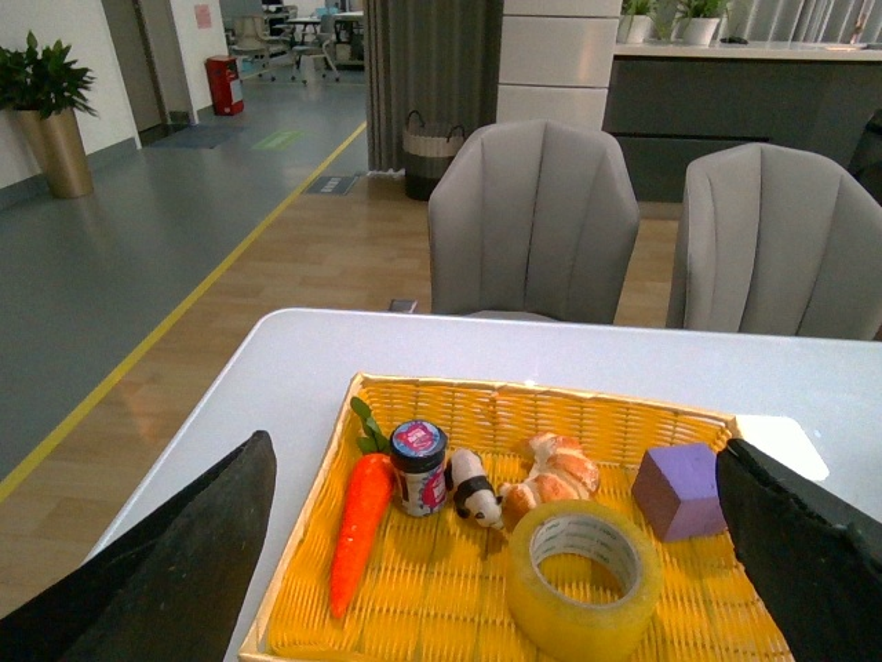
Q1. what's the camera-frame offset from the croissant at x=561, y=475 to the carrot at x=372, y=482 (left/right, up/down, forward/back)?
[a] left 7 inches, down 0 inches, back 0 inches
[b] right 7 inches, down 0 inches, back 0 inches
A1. [a]

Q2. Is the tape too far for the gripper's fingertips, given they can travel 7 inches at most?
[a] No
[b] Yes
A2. [b]

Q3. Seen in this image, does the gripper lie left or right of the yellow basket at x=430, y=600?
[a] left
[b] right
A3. [b]

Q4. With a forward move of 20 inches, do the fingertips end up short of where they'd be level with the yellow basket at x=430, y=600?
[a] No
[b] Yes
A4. [a]

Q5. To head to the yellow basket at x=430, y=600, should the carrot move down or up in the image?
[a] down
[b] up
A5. [a]

